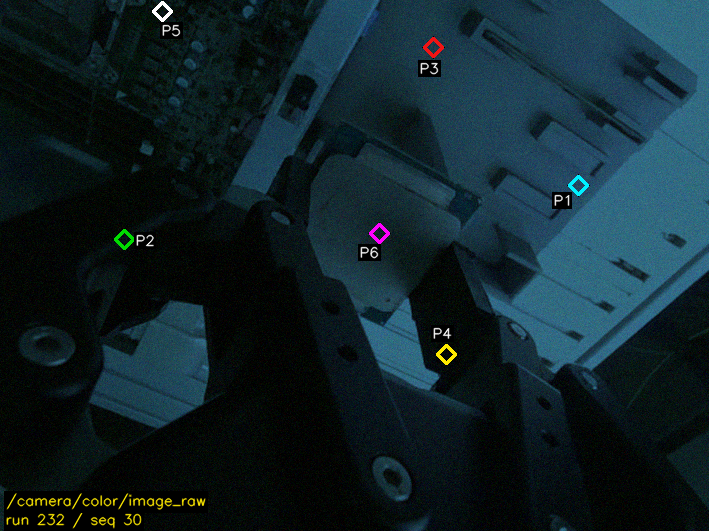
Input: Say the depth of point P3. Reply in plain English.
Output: It's 34.2 cm away.
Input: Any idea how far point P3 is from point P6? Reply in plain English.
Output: Around 24.1 cm, point to point.
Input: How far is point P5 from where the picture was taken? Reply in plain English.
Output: Around 31.4 cm.
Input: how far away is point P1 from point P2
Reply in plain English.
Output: Straight line: 37.7 cm.
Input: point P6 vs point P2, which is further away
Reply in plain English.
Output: Point P6 is the farther one.
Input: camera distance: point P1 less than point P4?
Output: No.
